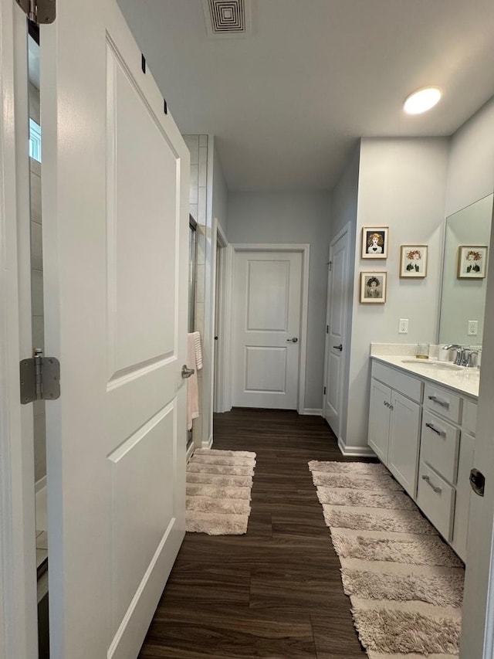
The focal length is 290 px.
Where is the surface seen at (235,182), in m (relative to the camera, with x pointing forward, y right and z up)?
(3.28, -0.13, 1.66)

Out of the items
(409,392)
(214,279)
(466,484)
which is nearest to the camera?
(466,484)

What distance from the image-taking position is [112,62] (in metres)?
0.73

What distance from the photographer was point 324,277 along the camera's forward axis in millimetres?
3469

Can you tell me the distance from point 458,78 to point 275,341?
2672mm

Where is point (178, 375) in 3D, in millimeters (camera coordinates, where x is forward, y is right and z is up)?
(1330, -313, -212)

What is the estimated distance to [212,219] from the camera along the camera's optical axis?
2.52 m

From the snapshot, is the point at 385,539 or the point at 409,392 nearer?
the point at 385,539

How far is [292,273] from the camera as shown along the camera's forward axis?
11.7 feet

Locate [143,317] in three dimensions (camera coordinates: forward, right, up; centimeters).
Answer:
(95, -34, 4)

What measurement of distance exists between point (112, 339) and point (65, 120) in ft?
1.56

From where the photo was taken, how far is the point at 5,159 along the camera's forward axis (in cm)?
48

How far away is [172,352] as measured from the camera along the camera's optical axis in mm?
1265

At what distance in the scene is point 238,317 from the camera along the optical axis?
365cm

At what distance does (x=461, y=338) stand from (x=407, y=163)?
4.82 ft

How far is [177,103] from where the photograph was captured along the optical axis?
2.06 metres

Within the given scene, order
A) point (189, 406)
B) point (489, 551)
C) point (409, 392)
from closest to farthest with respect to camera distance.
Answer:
point (489, 551) < point (409, 392) < point (189, 406)

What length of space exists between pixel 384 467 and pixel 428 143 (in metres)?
2.63

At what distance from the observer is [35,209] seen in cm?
71

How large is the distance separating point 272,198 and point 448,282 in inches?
82.3

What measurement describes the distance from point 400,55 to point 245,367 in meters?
3.02

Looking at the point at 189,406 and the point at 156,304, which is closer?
the point at 156,304
